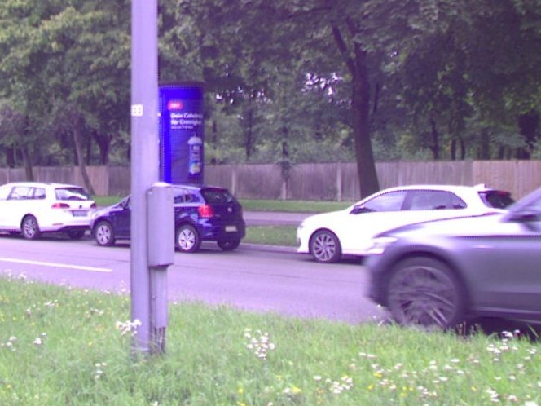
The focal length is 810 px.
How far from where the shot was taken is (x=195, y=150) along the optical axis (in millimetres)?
21736

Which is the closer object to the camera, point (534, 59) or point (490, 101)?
point (534, 59)

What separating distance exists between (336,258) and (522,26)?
798 centimetres

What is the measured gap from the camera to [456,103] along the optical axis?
83.3ft

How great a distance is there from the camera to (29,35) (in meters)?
24.8

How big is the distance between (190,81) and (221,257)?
11000mm

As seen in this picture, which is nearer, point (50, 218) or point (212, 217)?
point (212, 217)

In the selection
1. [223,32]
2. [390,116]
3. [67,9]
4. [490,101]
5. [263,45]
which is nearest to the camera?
[223,32]

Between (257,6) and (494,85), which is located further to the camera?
(494,85)

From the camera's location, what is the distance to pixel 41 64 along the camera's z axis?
91.2 ft

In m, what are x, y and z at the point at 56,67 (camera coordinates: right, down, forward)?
(-7.23, -4.46, 26.64)

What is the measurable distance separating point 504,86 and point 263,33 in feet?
26.4

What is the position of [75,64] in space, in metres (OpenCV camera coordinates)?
(-6.47, -4.46, 26.23)

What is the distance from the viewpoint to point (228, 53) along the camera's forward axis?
1858cm

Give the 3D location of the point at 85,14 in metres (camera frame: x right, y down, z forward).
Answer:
(-6.08, -6.00, 25.84)

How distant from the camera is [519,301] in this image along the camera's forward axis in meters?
7.17

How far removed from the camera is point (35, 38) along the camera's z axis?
24870 millimetres

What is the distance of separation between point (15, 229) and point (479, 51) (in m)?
12.6

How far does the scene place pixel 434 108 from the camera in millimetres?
25339

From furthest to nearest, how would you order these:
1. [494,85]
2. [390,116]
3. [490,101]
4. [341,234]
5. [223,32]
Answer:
[390,116] > [490,101] > [494,85] > [223,32] > [341,234]

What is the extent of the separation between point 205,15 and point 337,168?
23.0 m

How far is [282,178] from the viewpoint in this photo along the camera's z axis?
40865 mm

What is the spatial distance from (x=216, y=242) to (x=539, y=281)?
1066cm
